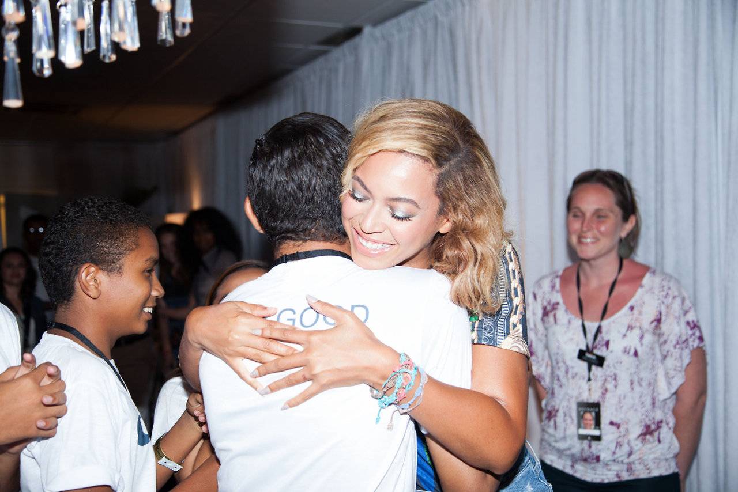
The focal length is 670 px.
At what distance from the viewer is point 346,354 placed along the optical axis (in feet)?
3.98

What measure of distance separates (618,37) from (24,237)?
5.09 meters

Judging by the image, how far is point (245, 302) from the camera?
136 centimetres

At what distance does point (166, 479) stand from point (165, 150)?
9.86 meters

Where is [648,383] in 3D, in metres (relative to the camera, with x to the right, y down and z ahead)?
(1.15, 0.57, 2.74)

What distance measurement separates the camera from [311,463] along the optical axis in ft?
4.13

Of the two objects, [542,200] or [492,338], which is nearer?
[492,338]

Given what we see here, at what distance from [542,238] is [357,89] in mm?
2366

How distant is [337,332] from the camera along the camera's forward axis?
1223 mm

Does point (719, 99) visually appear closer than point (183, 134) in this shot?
Yes

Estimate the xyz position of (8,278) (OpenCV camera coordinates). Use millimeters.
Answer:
(-2704, 245, 5012)

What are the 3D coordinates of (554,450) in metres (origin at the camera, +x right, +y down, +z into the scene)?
(0.80, 0.89, 2.89)

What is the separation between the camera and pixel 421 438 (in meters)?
1.58

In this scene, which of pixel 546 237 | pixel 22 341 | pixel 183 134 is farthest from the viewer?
pixel 183 134

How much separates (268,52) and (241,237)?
2.90 metres

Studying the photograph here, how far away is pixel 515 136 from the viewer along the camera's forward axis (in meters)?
3.89

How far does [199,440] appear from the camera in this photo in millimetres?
1881

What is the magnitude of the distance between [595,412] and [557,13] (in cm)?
210

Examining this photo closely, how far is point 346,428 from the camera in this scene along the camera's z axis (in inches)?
49.3

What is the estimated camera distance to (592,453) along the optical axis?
2.75 meters

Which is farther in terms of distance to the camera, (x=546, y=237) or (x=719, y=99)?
(x=546, y=237)

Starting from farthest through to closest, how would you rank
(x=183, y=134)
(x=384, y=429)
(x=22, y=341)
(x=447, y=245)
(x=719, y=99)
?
1. (x=183, y=134)
2. (x=22, y=341)
3. (x=719, y=99)
4. (x=447, y=245)
5. (x=384, y=429)

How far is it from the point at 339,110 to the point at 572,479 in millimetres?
3829
